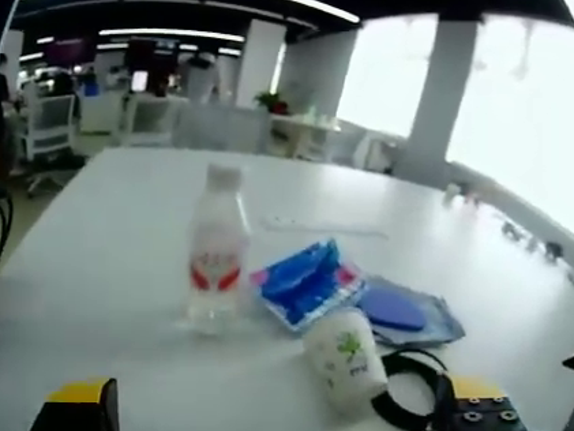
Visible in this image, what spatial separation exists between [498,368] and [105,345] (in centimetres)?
52.5

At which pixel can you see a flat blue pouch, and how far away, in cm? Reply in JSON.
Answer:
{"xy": [404, 311], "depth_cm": 37.5}

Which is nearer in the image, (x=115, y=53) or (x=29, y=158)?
(x=29, y=158)

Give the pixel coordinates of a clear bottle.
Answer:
(218, 250)

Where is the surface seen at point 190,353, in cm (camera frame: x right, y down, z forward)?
(-9.5, 13.5, 25.1)

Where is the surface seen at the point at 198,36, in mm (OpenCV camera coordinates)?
(-1670, -3688, 4834)

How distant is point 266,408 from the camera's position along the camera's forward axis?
215 mm

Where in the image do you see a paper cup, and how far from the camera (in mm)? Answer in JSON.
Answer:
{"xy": [345, 359], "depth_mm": 226}

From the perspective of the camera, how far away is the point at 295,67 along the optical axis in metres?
5.675

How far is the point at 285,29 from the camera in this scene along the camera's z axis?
5.044 meters

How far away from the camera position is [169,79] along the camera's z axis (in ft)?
6.136

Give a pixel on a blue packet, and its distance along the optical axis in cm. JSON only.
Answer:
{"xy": [300, 281], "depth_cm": 34.4}

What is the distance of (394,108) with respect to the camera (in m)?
3.391

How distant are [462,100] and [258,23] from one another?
4191 millimetres

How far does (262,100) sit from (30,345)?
3.748 meters

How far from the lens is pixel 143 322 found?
27.0 centimetres

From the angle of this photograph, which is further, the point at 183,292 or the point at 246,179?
the point at 246,179

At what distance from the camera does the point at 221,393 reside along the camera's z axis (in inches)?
8.62

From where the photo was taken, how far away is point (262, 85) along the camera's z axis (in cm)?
529.3

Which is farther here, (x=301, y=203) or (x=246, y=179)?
(x=246, y=179)

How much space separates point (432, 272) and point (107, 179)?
0.781 m
